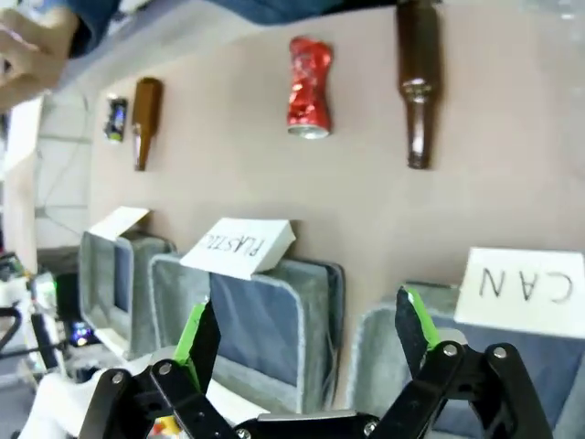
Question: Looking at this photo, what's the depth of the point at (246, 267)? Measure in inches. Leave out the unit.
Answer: 14.9

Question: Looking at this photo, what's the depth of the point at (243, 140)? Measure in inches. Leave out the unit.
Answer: 19.7

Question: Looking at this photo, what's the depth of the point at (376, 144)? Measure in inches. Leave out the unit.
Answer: 15.2

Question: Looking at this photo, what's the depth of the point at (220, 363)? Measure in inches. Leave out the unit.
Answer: 20.8

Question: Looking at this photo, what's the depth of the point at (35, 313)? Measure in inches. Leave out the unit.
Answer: 54.2

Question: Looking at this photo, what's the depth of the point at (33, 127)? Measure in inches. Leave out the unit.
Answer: 51.1

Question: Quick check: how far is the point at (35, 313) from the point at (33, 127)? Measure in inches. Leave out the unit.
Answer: 38.8

